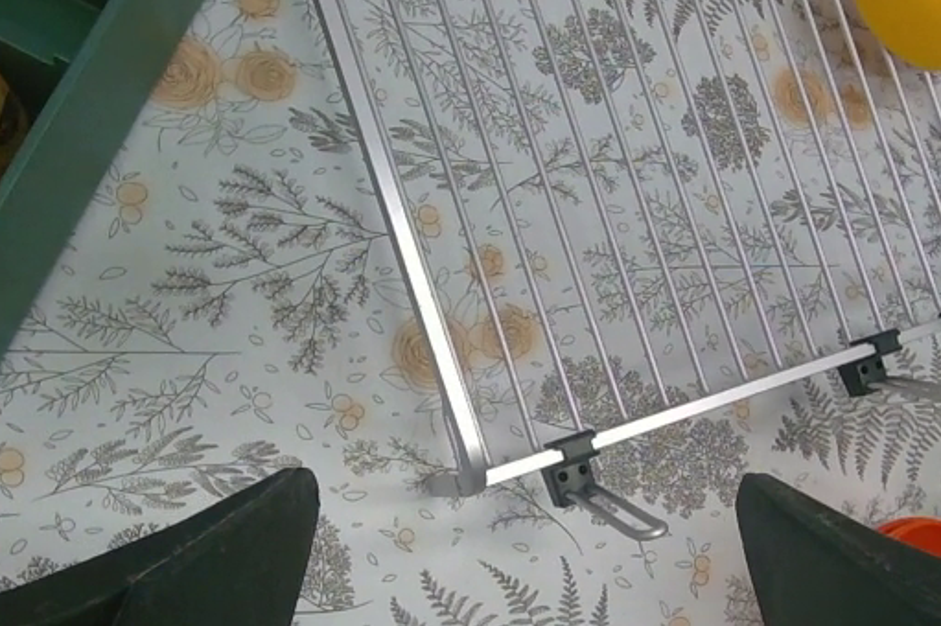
My fingers vs the orange bowl at (934, 536): how far apart, left to right?

0.209 m to the right

What distance lies between the green tray at (115, 17) and the tips of the gripper?

0.251 m

How much more must the gripper move forward for its fingers to be level with the orange bowl at (934, 536)?

0.103 m

